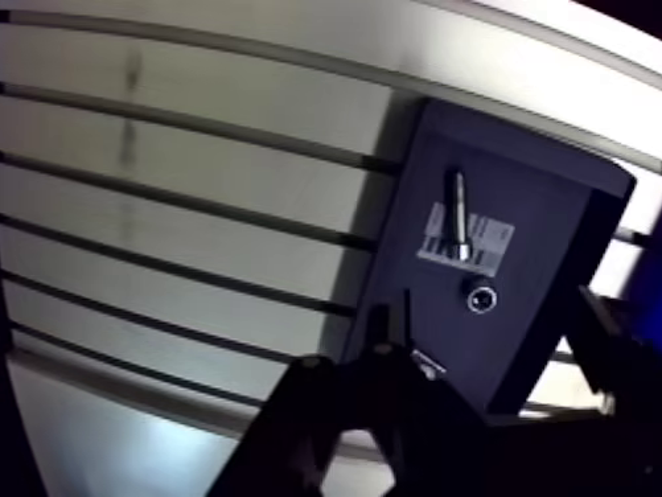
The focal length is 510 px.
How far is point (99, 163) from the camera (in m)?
0.28
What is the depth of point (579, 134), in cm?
28.6
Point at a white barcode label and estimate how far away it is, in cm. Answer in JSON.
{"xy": [489, 231], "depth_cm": 29.7}
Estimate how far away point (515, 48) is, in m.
0.26
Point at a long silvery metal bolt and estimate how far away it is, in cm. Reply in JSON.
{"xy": [461, 249], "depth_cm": 28.6}
